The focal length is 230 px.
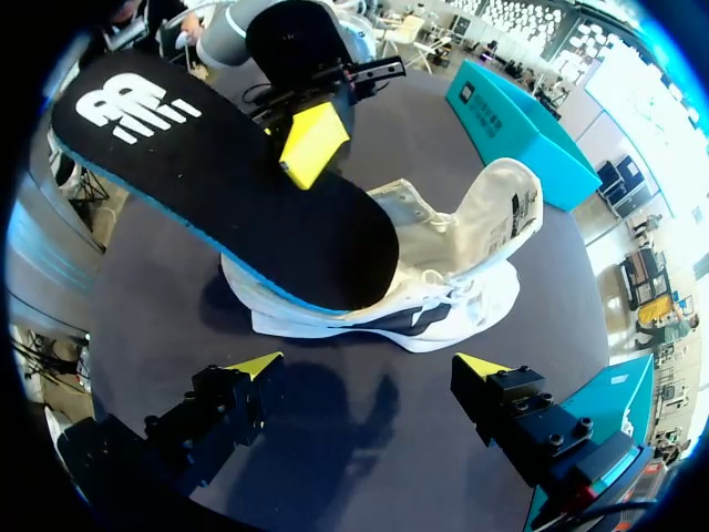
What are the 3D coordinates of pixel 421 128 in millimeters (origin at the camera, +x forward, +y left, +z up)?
(389, -101, 284)

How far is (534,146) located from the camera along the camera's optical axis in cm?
27.1

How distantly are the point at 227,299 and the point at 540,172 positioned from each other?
20.69 inches

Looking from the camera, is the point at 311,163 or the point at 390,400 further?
the point at 390,400

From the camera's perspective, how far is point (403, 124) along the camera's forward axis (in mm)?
379

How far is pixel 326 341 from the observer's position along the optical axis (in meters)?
0.21

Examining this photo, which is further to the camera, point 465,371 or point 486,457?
point 486,457

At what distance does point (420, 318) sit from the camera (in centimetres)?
18.0

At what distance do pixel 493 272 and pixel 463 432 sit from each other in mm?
180

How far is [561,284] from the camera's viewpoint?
1.063 ft

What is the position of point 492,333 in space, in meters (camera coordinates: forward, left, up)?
(0.254, -0.151, -0.075)

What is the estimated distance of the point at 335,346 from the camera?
0.695 feet

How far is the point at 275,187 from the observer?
0.09 meters

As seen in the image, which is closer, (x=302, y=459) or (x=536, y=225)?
(x=536, y=225)

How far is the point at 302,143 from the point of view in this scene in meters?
0.09

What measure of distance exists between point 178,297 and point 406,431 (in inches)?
10.81

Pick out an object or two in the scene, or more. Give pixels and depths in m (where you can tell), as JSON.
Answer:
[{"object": "shoe", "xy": [465, 288]}, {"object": "insole", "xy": [223, 178], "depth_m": 0.072}]

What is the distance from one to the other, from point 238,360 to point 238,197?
17.0 cm
